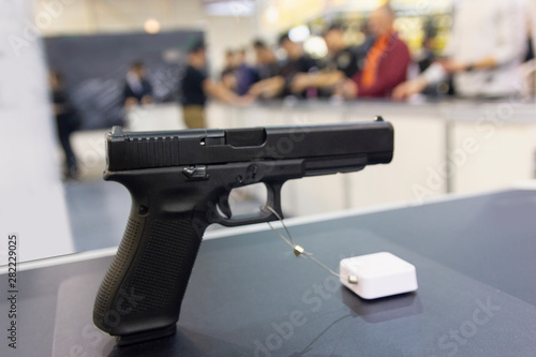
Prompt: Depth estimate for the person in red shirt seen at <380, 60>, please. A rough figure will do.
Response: 4.8 m.

